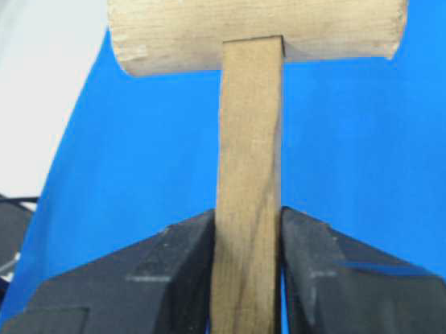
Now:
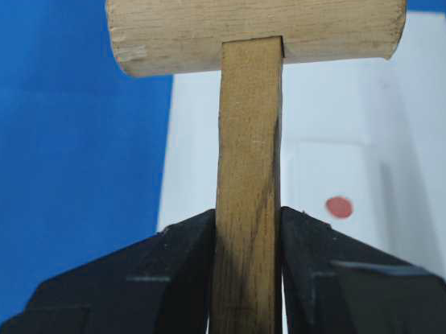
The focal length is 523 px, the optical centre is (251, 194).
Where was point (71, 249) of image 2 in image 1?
[385, 219]
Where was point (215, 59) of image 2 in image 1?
moved
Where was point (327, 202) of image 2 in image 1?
out of view
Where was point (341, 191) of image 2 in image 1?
out of view
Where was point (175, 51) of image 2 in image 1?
moved
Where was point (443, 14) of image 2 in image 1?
out of view
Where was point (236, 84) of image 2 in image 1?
moved
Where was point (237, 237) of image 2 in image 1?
moved
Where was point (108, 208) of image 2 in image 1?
[417, 179]
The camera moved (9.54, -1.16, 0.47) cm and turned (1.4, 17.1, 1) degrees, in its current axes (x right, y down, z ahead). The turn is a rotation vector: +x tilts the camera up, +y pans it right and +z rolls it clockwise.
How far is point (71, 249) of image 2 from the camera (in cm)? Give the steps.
Match in image 1: (385, 219)
Lens distortion: small
Corrected for the turn = (385, 219) rotated by (-1.4, -17.1, -1) degrees = (227, 230)
Disparity in x = 227 - 71 = 156 px
Pixels from centre = 227 - 251 = -24 px
Depth = (focal length × move right - pixels from centre × move ahead) / disparity = (523 × 9.54 - (-24) × 0.47) / 156 = (4989.42 - (-11.28)) / 156 = 5000.7 / 156 = 32.1 cm
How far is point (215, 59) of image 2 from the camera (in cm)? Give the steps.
Match in image 1: it moved, so can't triangulate
Estimated depth ≈ 15.8 cm
